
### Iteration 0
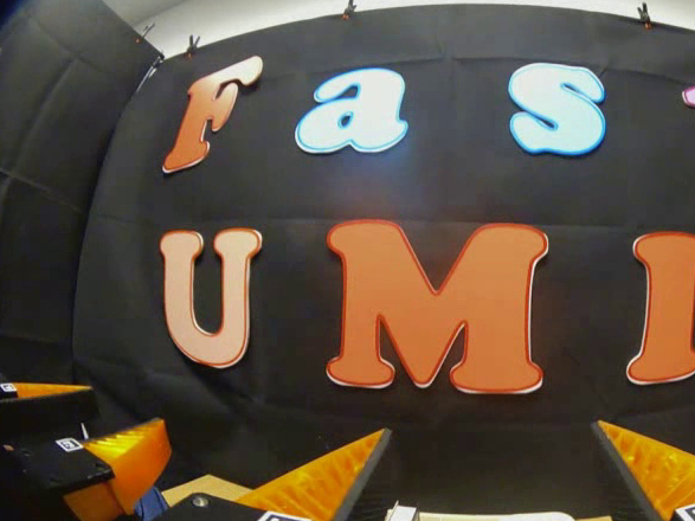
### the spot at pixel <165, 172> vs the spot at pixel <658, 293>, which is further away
the spot at pixel <165, 172>

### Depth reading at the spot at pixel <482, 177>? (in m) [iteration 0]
0.554 meters

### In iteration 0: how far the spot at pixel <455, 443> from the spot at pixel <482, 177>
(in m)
0.498 meters


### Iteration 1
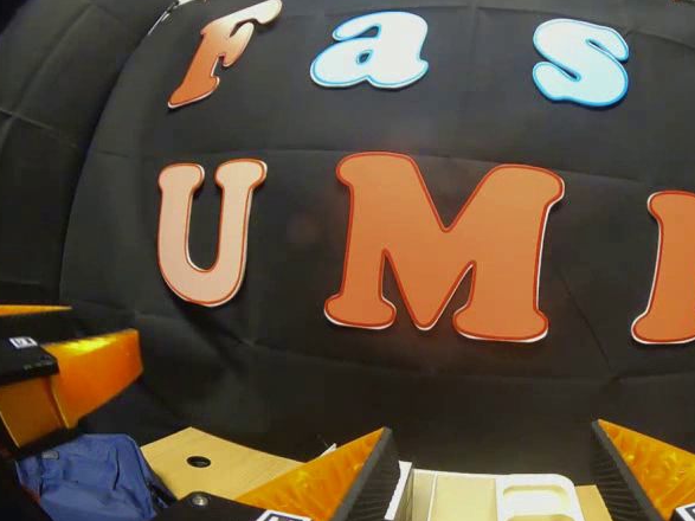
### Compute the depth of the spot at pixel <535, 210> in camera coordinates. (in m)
0.482 meters


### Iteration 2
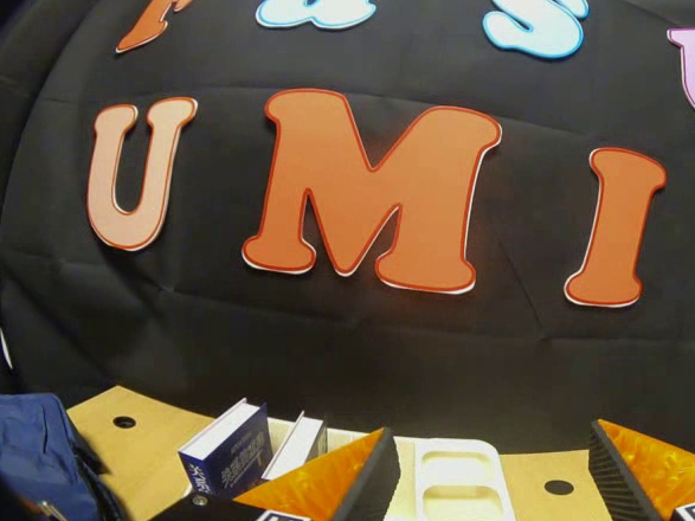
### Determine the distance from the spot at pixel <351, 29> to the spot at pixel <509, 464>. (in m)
0.873 meters

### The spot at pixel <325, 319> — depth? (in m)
0.569 meters

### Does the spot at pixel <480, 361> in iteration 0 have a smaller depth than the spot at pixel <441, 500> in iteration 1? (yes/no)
no


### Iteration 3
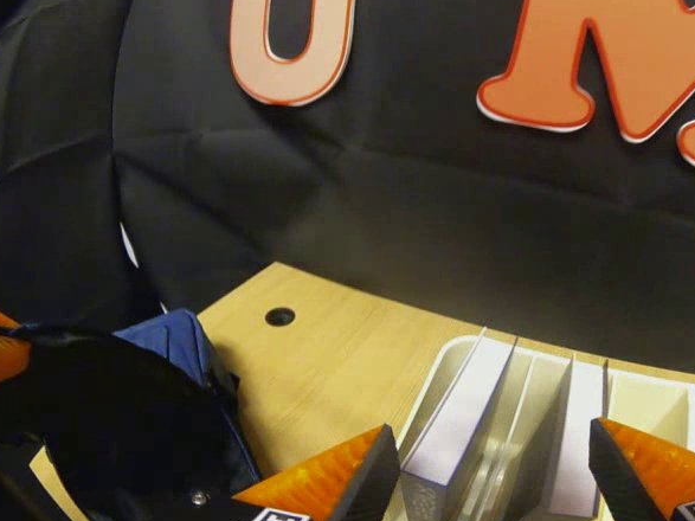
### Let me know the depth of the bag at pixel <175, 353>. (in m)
0.421 meters

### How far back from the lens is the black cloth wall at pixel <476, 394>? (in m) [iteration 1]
0.542 meters

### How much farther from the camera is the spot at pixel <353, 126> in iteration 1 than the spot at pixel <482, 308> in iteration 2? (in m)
0.082 meters

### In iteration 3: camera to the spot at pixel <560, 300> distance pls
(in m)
0.459 meters

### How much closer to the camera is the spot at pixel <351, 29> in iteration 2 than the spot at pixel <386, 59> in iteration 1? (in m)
0.082 meters

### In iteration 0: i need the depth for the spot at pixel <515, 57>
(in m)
0.579 meters

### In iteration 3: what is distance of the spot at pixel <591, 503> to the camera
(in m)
0.129 meters

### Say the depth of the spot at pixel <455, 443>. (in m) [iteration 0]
0.545 meters

